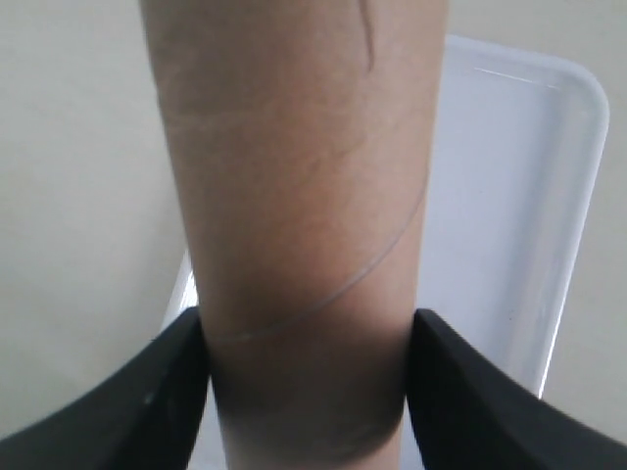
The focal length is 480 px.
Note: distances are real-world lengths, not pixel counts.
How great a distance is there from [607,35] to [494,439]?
269 millimetres

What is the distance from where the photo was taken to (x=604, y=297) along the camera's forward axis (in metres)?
0.247

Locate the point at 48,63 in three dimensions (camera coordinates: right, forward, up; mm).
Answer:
(-166, 307, 96)

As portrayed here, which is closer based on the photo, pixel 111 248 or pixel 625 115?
pixel 625 115

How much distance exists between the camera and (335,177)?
8.0 cm

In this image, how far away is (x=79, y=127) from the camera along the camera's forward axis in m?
0.299

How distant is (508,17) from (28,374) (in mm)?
342

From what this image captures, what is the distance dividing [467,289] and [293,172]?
201 mm

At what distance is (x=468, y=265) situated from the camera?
256 millimetres

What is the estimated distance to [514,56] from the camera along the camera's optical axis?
26.3 cm

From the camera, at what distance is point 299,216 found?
3.22 inches

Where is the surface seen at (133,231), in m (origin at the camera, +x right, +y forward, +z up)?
(-0.105, 0.286, -0.010)

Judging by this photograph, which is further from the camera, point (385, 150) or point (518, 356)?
point (518, 356)

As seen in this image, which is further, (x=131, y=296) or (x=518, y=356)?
(x=131, y=296)

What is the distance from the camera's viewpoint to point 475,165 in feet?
0.858

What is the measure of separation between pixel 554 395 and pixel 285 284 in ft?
0.705

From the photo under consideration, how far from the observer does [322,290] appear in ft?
0.291

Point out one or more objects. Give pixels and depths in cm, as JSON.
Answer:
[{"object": "tube", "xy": [305, 187], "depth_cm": 8.0}, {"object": "tray", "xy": [513, 196], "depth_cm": 25.7}]
